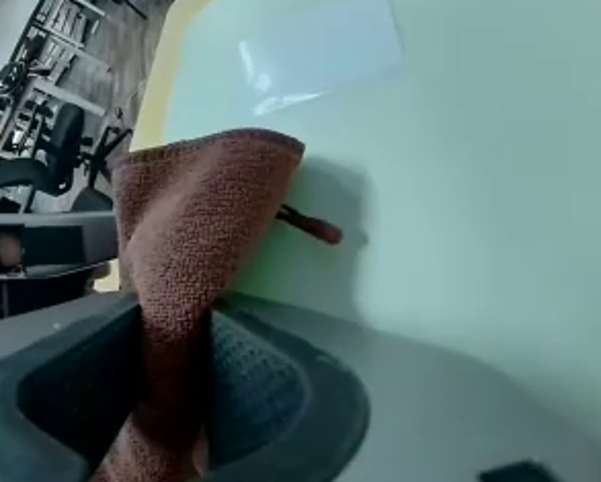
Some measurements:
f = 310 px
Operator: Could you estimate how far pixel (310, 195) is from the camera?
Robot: 12.8 cm
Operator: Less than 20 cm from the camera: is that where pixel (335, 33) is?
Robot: yes
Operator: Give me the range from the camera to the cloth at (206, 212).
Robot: 9.6 cm
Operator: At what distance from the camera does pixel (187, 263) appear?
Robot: 9.4 cm
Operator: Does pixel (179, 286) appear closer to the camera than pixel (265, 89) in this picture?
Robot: yes
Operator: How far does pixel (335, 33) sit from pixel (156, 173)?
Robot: 10.3 cm
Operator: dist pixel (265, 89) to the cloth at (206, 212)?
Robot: 8.6 cm
